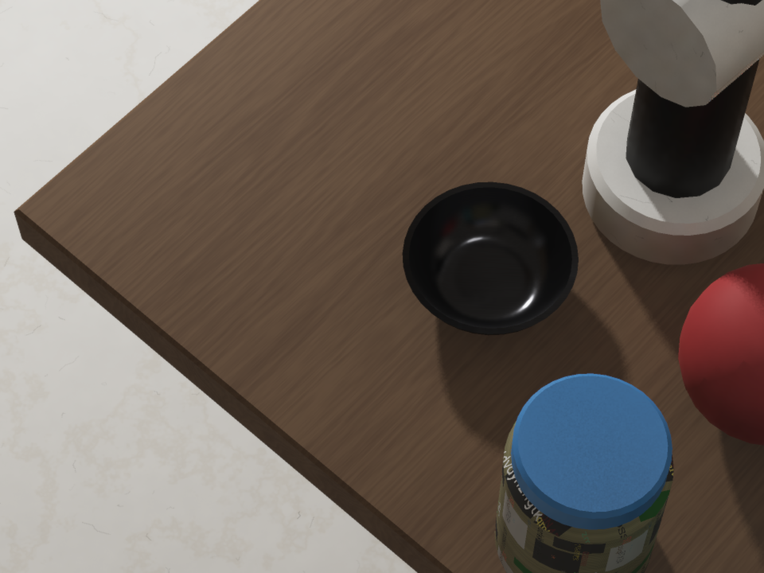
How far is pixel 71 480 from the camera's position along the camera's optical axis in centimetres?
164.5

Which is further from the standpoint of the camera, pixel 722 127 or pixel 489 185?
pixel 489 185

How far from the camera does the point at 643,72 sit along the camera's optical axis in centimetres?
87.2

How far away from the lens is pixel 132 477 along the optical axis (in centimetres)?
164.6

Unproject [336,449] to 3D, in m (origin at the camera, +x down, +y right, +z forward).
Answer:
(0.073, -0.021, 0.930)

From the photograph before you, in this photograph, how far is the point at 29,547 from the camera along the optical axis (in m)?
1.62

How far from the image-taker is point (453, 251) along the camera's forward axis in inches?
38.39

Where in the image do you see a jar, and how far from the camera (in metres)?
(583, 479), 0.811 metres

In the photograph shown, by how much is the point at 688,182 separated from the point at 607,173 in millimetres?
40

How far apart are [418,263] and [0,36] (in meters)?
0.99

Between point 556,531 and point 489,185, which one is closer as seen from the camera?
point 556,531

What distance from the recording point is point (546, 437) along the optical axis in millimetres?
820

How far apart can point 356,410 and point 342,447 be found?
0.064ft

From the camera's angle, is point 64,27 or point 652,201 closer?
point 652,201

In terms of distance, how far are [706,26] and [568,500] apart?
0.642 ft

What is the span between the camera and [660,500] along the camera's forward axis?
2.711 feet

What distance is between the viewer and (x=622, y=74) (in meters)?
1.03

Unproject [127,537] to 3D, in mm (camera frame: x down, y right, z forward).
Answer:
(197, -200, 1621)
